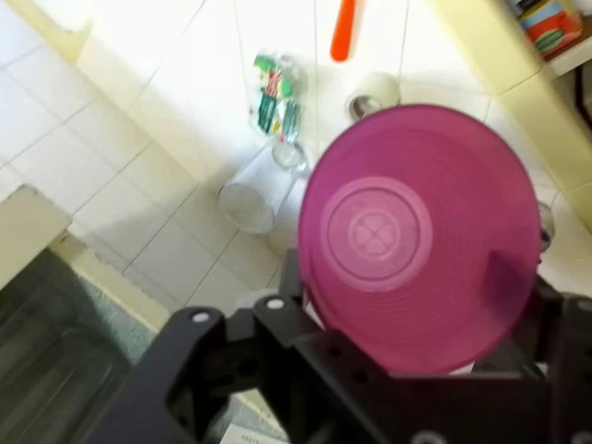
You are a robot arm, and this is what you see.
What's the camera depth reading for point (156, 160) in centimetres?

79.8 centimeters

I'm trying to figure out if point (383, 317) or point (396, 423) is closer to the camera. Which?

point (396, 423)

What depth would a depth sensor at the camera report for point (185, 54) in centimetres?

64.6 centimeters

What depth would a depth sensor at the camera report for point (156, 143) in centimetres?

80.8 centimeters

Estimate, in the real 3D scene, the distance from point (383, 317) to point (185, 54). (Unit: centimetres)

59.1 centimeters

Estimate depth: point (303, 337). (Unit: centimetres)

10.0 centimeters

